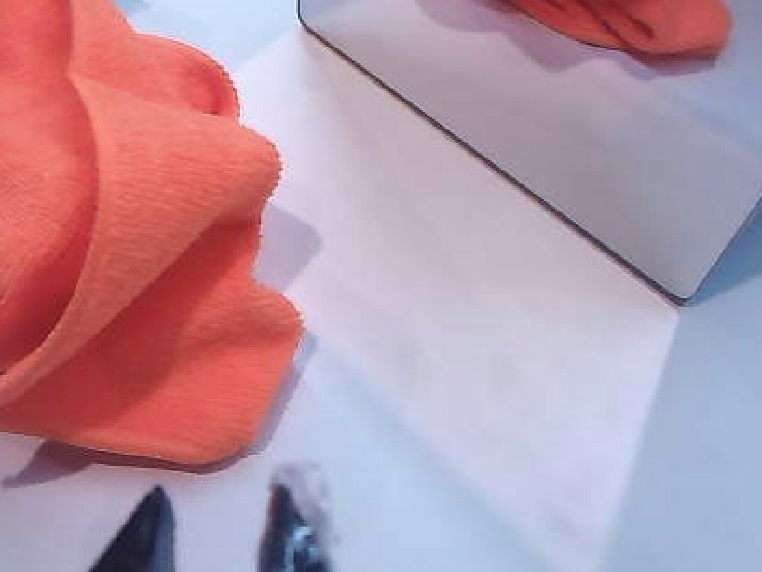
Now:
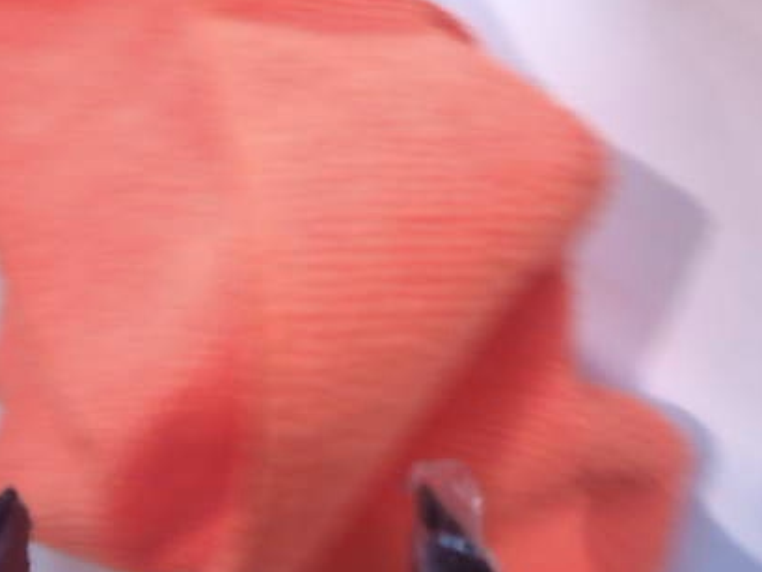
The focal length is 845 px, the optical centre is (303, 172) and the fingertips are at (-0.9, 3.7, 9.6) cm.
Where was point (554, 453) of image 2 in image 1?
[223, 313]
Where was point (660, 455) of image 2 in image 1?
[292, 319]
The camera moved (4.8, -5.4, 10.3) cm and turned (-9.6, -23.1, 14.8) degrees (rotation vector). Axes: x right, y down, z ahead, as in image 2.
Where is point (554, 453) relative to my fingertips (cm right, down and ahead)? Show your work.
Same point in image 1: (223, 313)
Lens distortion: small
Without the rotation = (223, 313) rotated by (9.6, 23.1, -14.8) degrees = (590, 144)
Shift in y = 144 − 453 = -309 px
Pixels from centre = 144 − 172 = -28 px
Depth = (focal length × move down − pixels from centre × move ahead) / shift = (845 × (-5.4) − (-28) × 10.3) / (-309) = (-4563 − (-288.4)) / (-309) = -4274.6 / (-309) = 13.8 cm
Right of the camera = (x − centre x) × depth / focal length = (554 − 303) × 13.8 / 845 = 4.1 cm
Down from the camera = (y − centre y) × depth / focal length = (453 − 172) × 13.8 / 845 = 4.6 cm
From the fingertips = (right, down, depth) − fingertips = (4.1, 4.6, 13.8) − (-0.9, 3.7, 9.6) = (5.0, 0.9, 4.2) cm
Would the fingertips close on that exact spot? no
